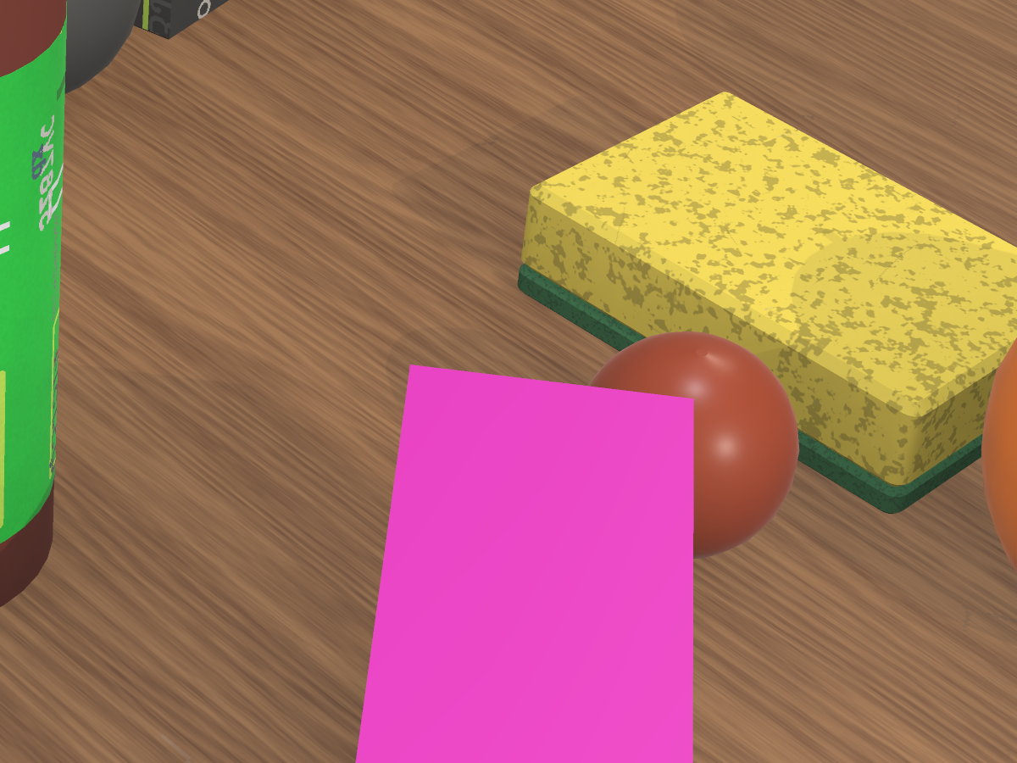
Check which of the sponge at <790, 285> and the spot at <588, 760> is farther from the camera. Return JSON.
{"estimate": "sponge at <790, 285>"}
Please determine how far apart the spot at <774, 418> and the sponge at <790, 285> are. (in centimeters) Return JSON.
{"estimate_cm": 5.9}
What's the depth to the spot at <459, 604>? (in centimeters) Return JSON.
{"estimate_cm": 44.6}
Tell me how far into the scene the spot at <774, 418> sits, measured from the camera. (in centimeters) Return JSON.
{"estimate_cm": 54.5}
